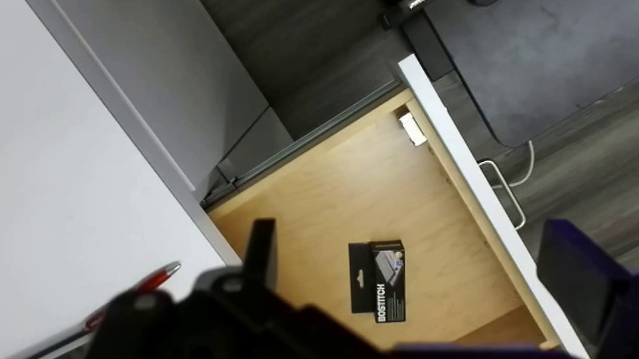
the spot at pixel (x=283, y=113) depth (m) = 1.31
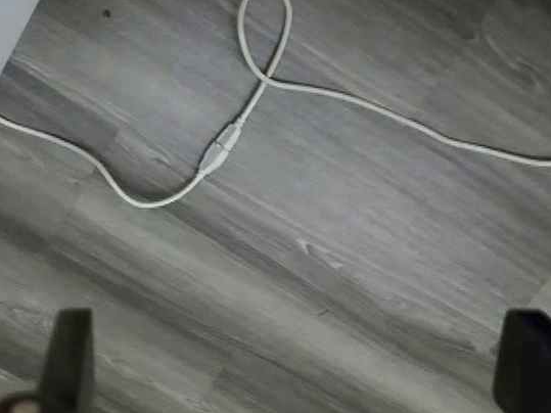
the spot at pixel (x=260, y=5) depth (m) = 1.10
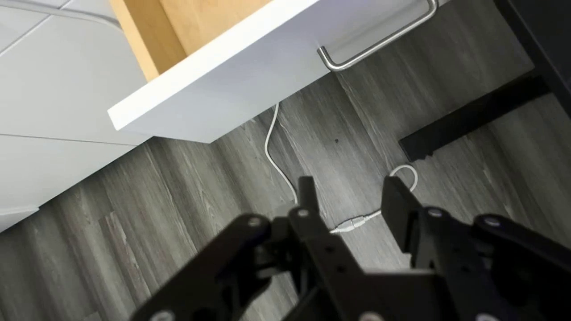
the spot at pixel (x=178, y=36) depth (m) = 0.36
